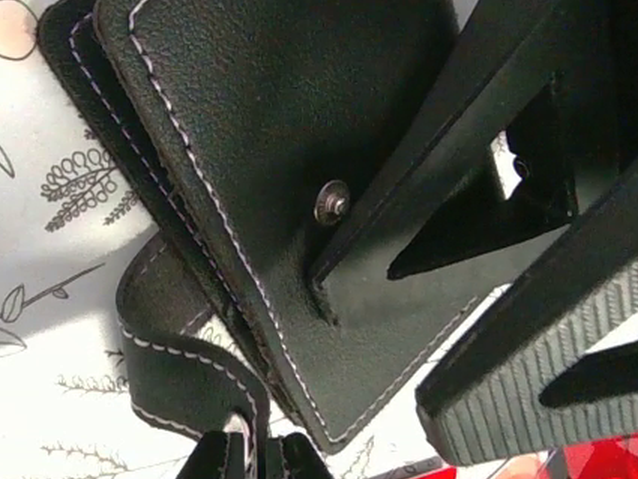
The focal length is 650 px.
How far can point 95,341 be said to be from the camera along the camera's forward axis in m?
0.11

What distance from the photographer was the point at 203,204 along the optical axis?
0.10 m

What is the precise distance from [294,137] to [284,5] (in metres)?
0.02

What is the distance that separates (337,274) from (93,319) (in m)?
0.04

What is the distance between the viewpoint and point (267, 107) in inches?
4.26

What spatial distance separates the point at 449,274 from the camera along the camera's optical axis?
13.4 centimetres

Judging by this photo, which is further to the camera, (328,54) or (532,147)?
(532,147)

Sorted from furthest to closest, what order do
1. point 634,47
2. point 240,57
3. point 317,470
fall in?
point 634,47
point 240,57
point 317,470

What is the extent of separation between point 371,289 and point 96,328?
51mm

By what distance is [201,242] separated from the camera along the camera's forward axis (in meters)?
0.11

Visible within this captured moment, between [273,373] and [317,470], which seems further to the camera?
[273,373]

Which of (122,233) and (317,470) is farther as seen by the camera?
(122,233)

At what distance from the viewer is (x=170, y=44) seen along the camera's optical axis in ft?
0.31

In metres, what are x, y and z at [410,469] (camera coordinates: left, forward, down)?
(-0.025, 0.187, 0.065)

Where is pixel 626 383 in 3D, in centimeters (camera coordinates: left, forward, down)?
(-4.5, 10.1, 2.1)

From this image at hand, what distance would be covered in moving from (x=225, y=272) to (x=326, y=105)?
35 millimetres

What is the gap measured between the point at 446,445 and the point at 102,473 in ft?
0.21

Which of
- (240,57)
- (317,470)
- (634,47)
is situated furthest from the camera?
(634,47)

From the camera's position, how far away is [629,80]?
13.1 cm

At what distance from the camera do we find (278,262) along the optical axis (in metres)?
0.12

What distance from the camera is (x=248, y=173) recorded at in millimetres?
109

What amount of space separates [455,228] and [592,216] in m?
0.05

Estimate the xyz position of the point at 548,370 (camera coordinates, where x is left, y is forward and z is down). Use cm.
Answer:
(-3.0, 9.1, 1.7)
